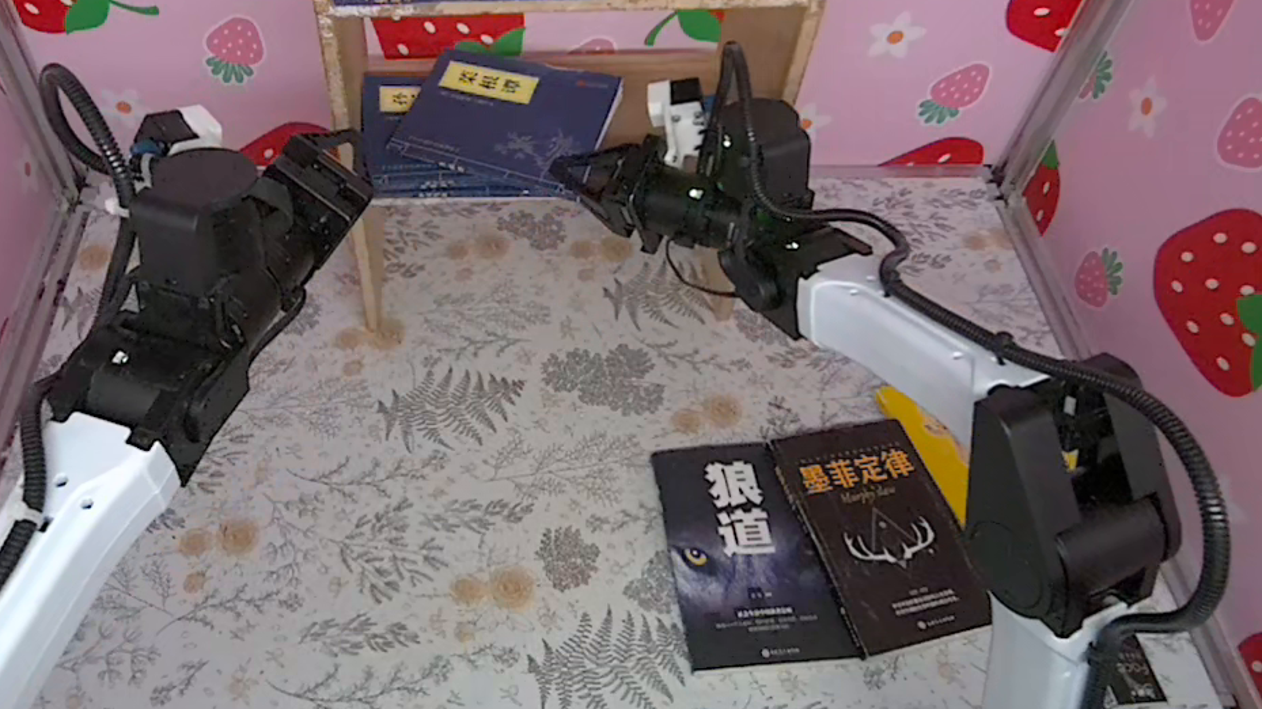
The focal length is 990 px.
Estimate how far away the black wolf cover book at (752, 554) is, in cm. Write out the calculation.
Opposite edges: (729, 444), (774, 665)
Actual span: about 20.6 cm
Apparent span = sqrt((774 - 729)^2 + (665 - 444)^2) = 226 px
Distance = focal length * actual span / apparent span = 990 * 20.6 / 226 = 90.2 cm
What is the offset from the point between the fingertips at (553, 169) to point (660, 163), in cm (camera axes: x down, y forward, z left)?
0.1, -5.5, -8.6
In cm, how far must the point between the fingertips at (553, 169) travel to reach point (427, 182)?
11.7
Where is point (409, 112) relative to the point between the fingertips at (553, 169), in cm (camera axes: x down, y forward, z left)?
-6.0, 5.9, 13.3
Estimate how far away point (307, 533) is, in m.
0.945
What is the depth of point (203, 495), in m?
0.967
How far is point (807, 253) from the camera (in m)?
0.717
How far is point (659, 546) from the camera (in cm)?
93.2
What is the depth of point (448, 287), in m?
1.136
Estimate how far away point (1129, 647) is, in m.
0.855
